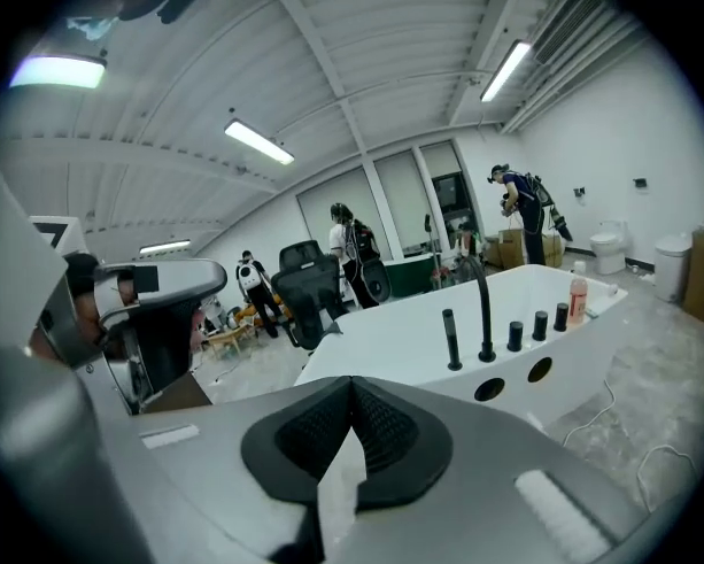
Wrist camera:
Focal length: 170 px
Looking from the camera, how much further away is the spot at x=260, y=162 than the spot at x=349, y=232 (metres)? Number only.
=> 0.57
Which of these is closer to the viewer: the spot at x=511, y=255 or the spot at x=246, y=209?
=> spot at x=511, y=255
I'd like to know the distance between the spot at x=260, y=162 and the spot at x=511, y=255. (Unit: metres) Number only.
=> 4.02
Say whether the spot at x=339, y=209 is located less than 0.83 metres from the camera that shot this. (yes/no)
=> no
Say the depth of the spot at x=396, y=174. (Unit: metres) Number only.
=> 2.95
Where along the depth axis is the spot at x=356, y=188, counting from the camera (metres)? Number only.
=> 3.19
